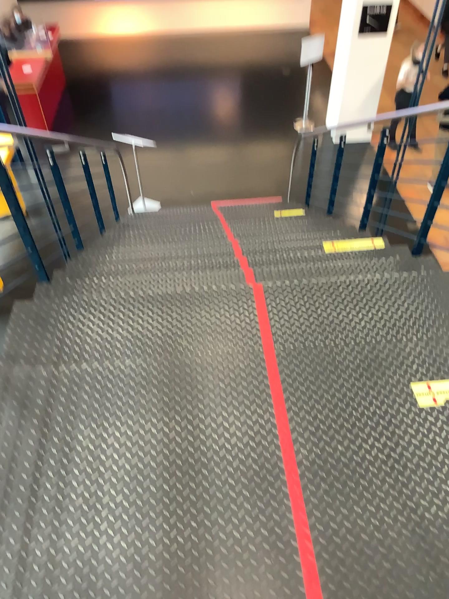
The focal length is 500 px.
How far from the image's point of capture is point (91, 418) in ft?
6.21

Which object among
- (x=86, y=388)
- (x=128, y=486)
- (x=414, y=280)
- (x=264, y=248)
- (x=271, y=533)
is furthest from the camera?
(x=264, y=248)

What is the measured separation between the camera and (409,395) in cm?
192

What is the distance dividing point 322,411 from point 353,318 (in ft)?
1.66

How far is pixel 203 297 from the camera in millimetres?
2383

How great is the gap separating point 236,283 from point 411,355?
2.94 feet

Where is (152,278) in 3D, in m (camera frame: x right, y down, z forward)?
(-0.39, -0.08, 2.69)

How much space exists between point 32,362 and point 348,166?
3.45 metres

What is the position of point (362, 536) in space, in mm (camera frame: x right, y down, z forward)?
(442, 771, 1579)

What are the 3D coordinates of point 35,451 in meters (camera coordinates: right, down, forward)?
(-0.68, 0.57, 1.80)

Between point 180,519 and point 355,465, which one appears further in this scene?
point 355,465

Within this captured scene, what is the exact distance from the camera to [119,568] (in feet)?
5.04

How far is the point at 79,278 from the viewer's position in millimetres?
2740

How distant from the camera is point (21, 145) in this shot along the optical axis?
2.54 metres

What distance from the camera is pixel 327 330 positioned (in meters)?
2.16

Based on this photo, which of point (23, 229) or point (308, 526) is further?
point (23, 229)

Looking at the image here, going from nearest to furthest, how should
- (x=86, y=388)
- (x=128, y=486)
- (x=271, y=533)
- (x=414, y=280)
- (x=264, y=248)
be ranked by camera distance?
(x=271, y=533), (x=128, y=486), (x=86, y=388), (x=414, y=280), (x=264, y=248)

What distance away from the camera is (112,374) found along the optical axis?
2027 millimetres

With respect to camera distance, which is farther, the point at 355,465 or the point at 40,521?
the point at 355,465

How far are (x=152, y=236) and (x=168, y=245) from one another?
18.3 inches

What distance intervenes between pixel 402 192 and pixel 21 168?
2.26m

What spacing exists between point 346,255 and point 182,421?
4.91ft

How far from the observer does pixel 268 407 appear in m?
1.90
